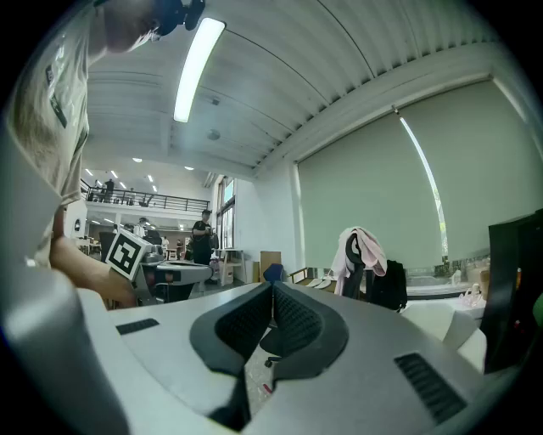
Camera distance of the pink clothing at column 371, row 249?
A: 0.61 metres
B: 0.13 metres
C: 0.21 metres
D: 0.36 metres
A

Judging from the image, how far is the pink clothing at column 371, row 249 from the spot at column 229, row 133?
A: 2.50 metres
B: 1.18 metres
A

Where along the depth axis is the spot at column 229, row 133, counting from the camera?
A: 3.06 metres
B: 1.25 metres
C: 0.80 metres
D: 1.96 metres
D

